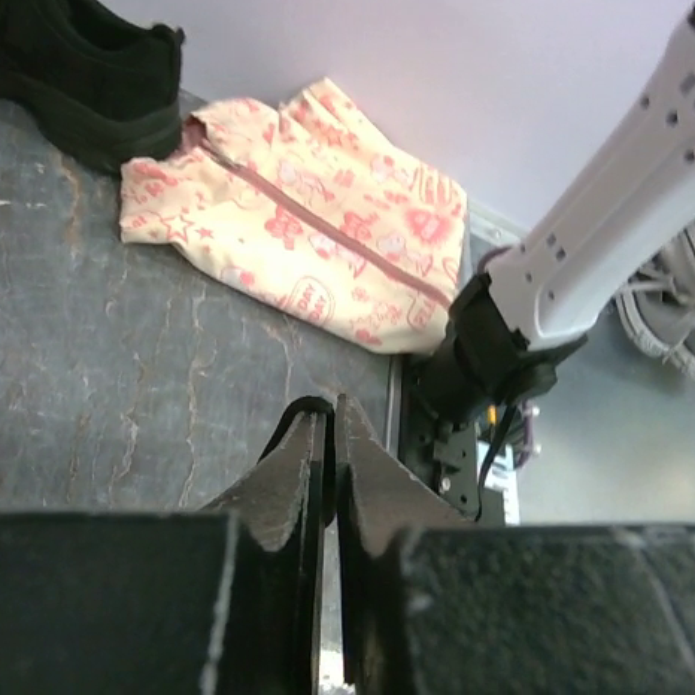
To come in line with the gripper, the pale patterned bag at (294, 203) has to travel across the image to the right.
If the robot picked up the pale patterned bag at (294, 203), it would carry it to the shoe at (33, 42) by moving it to the left in the frame.
The vertical direction in the picture that takes the pale patterned bag at (294, 203) to the shoe is up.
